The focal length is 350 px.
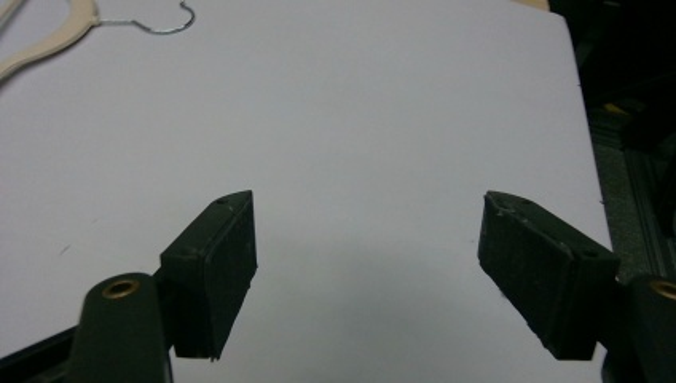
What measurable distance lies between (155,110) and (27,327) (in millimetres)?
144

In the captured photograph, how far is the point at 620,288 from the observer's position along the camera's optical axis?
2.60 inches

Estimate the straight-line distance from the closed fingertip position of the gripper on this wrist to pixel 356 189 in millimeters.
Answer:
98

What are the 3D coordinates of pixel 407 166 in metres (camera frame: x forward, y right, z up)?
(0.222, 0.045, 0.016)

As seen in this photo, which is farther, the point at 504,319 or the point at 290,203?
the point at 290,203

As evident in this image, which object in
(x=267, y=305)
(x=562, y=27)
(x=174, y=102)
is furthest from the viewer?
(x=562, y=27)

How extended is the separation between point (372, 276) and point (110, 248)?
13.6 centimetres

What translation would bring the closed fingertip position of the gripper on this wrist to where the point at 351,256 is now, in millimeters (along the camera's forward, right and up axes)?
(71, -1, -28)

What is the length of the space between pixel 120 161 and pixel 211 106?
0.069 m

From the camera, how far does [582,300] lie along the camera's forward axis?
2.66 inches

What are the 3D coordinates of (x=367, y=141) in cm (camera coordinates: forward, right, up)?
(23.3, 2.0, 3.3)

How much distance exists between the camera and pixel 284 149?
0.737 ft

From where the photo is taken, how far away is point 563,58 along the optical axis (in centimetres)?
30.9

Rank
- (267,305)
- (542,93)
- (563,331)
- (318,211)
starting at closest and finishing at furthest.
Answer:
(563,331) → (267,305) → (318,211) → (542,93)

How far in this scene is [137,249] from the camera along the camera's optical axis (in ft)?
0.585

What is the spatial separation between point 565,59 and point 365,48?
0.590ft

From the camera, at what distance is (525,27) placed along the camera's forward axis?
33.6 centimetres

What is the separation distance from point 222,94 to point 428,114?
151 mm

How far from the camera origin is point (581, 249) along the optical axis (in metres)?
0.068

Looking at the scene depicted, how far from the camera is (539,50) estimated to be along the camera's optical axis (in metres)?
0.314

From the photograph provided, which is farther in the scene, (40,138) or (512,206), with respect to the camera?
(40,138)

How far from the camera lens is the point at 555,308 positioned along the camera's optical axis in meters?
0.071

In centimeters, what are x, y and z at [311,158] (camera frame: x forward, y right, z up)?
(22.1, -1.6, 2.1)

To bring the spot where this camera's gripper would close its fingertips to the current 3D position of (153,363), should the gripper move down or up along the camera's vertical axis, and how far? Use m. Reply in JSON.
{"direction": "down", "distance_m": 0.017}

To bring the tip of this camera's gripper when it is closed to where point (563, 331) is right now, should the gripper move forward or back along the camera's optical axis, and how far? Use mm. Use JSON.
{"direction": "back", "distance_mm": 43}

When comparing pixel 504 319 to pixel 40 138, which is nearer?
pixel 504 319

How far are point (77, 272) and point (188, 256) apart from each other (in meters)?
0.147
